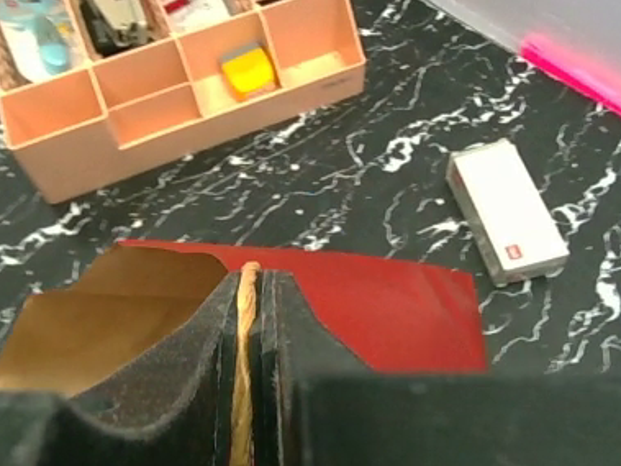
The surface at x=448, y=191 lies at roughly 58.3 cm from the camera.
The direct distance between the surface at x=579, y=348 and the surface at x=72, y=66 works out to 52.8 cm.
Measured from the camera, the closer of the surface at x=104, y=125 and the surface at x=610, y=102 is the surface at x=104, y=125.
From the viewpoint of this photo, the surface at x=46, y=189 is 56.5 cm away.
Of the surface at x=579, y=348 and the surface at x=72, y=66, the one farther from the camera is the surface at x=72, y=66.
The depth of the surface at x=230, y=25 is 57.7 cm.
